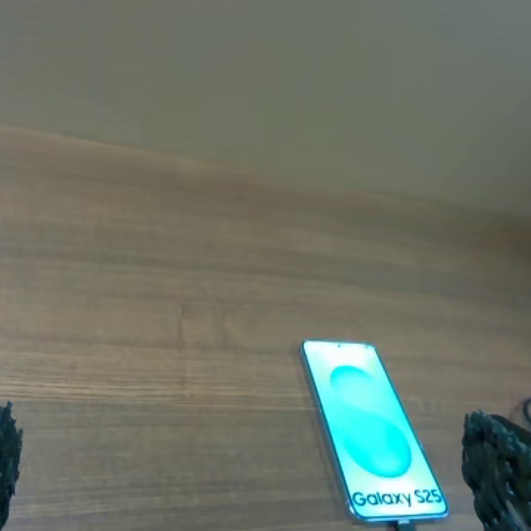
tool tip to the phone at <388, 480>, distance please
0.260 meters.

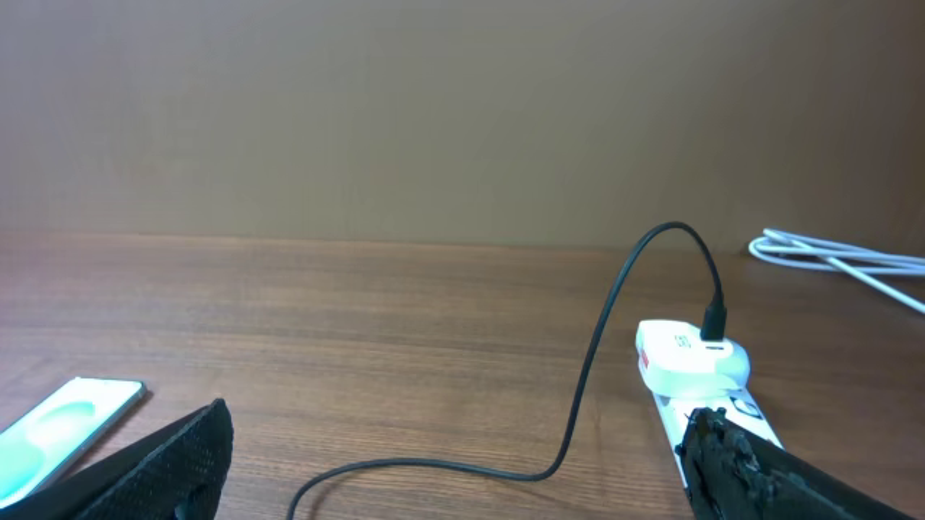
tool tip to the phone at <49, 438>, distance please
0.388 meters.

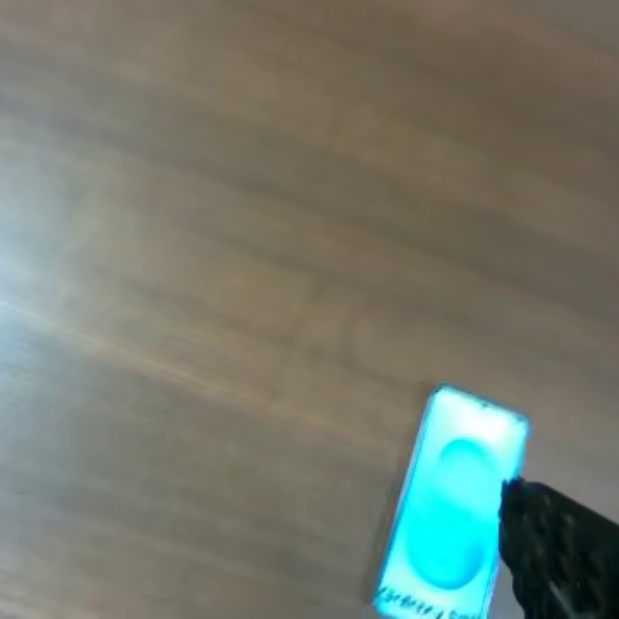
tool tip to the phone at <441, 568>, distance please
0.304 meters.

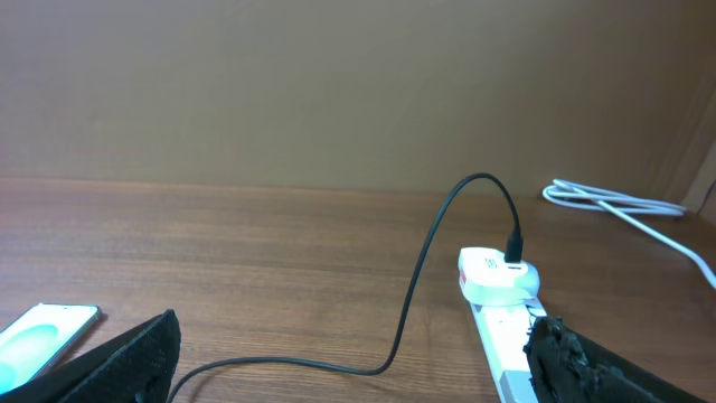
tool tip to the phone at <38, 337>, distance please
0.367 meters.

